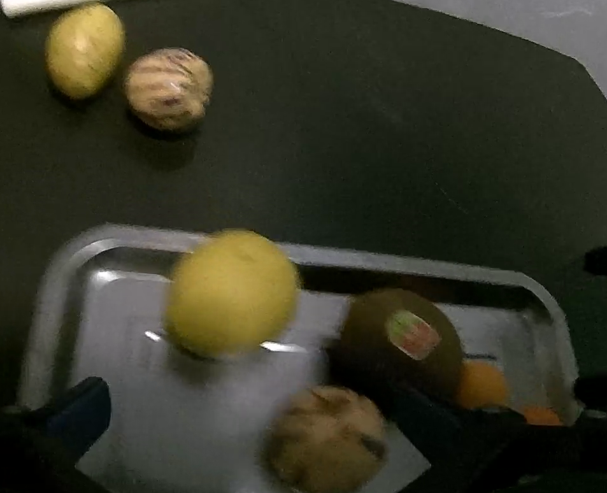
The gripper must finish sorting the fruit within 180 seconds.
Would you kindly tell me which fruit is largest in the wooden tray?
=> The tray is metal, not wooden.
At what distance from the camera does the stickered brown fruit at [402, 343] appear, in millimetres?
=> 209 millimetres
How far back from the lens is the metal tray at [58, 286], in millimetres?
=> 218 millimetres
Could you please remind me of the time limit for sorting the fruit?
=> 180 seconds
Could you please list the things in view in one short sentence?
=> There is a metal tray on a dark table, with yellow, orange, brown and striped fruits in and around it.
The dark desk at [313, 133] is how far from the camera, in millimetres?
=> 332 millimetres
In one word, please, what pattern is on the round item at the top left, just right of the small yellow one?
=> Stripes
